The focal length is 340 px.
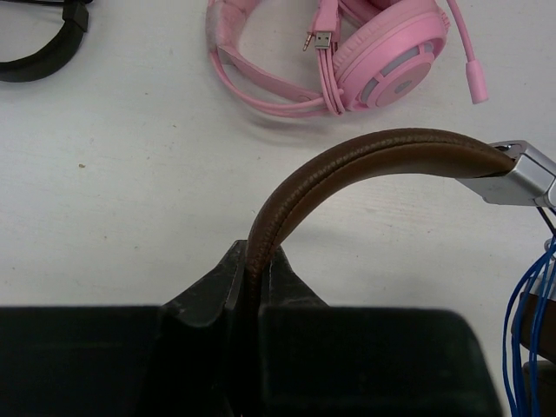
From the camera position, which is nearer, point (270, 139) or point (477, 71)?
point (477, 71)

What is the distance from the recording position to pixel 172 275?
34.4 cm

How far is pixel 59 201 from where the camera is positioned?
35.2cm

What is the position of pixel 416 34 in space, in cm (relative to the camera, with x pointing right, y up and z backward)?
(10.9, 13.3, -25.3)

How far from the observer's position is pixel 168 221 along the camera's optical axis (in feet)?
1.142

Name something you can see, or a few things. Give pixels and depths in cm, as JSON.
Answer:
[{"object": "brown headband", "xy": [374, 152], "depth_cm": 11.2}, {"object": "silver hinge", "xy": [522, 174], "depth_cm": 11.9}]

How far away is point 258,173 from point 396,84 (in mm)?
151

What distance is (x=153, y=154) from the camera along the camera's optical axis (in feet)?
1.161

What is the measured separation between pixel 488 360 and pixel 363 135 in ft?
1.077

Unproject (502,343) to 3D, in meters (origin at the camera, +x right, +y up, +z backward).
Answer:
(0.226, -0.129, -0.330)

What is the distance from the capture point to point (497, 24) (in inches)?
14.00

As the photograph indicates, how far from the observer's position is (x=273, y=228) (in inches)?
4.33

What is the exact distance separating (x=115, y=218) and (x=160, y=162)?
0.074m

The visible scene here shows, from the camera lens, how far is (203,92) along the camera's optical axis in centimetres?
35.7

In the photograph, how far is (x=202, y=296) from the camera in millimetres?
86

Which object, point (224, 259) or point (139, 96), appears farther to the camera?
point (139, 96)

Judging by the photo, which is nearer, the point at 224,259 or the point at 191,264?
the point at 224,259

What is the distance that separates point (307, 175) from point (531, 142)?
35.1 cm
